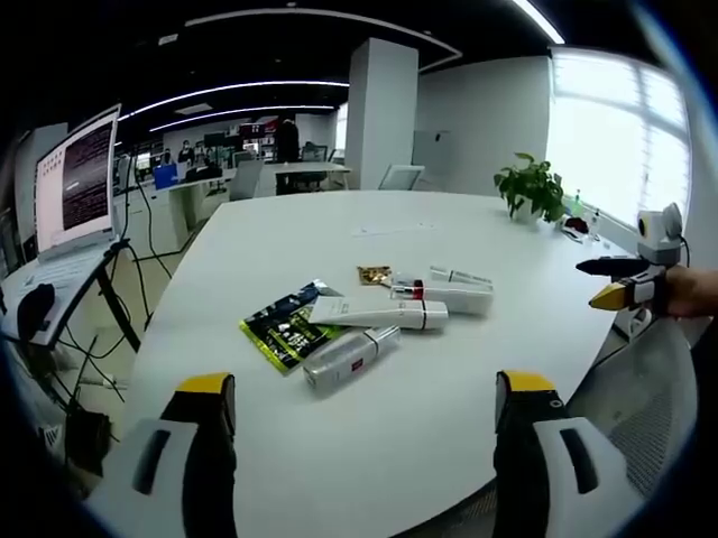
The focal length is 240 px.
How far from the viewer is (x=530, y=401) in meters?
0.065

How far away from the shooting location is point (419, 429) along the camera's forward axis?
0.189 meters

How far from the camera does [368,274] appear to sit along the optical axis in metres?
0.443

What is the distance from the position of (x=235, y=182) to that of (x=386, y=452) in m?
2.296

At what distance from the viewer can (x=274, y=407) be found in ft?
0.660

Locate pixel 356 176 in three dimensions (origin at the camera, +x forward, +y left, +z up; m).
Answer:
(2.957, 0.110, 1.208)

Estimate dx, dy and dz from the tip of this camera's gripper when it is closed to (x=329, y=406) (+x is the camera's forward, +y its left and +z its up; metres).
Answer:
(0.087, 0.034, -0.091)

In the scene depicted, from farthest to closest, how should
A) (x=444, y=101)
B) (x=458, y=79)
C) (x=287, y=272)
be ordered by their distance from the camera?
1. (x=444, y=101)
2. (x=458, y=79)
3. (x=287, y=272)

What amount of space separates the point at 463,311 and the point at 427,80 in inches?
168.87

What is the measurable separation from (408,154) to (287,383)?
3318mm

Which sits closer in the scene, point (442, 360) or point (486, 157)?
point (442, 360)

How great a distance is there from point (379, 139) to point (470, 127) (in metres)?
1.277

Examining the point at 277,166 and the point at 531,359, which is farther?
the point at 277,166

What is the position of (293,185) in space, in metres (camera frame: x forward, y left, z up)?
(3.221, 1.043, 1.215)

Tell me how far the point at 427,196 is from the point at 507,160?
1956 mm

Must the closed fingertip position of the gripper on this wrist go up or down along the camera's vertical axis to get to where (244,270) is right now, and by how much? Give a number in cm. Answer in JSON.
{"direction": "up", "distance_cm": 4.6}

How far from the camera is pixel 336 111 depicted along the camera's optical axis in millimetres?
5623

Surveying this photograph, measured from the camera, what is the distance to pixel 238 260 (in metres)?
0.469

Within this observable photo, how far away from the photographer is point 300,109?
536.8cm

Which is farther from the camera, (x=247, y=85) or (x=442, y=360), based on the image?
(x=247, y=85)

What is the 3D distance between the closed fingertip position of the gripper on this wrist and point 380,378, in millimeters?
145

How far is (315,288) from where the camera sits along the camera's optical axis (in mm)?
388

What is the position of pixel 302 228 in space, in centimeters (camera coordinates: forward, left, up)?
(65.7, 17.8, 11.5)

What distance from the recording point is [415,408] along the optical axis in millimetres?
212

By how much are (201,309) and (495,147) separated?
316.7 centimetres

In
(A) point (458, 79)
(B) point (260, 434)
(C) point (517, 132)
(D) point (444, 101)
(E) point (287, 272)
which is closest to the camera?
(B) point (260, 434)

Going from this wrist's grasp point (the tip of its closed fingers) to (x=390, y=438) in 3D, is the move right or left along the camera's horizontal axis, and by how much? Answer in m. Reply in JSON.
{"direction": "right", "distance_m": 0.028}
